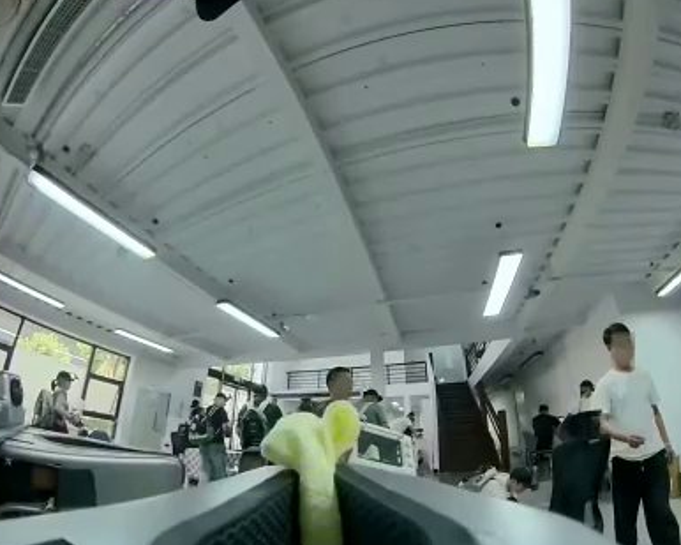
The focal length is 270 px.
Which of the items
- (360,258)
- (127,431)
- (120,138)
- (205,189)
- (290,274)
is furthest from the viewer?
(127,431)

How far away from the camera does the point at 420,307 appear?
4031 mm

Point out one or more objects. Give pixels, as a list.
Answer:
- cloth (307, 531)

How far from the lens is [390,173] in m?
2.141

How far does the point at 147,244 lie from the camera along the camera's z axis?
214.3 cm

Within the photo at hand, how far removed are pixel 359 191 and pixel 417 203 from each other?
534mm

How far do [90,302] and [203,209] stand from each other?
10.550ft

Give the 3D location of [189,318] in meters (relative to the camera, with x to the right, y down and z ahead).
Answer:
(-2.602, 0.710, 4.148)

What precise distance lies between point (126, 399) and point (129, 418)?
1.698ft

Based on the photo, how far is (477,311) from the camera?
4089 mm

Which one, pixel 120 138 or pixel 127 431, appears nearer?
pixel 120 138

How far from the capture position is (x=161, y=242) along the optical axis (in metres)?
2.654

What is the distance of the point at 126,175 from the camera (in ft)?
6.274

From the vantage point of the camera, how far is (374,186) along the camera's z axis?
7.383ft

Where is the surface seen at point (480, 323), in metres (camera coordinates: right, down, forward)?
(2.483, 0.814, 4.415)

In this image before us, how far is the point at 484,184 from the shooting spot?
7.126 feet

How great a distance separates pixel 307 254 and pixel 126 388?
583.4cm

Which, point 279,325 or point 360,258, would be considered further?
point 279,325
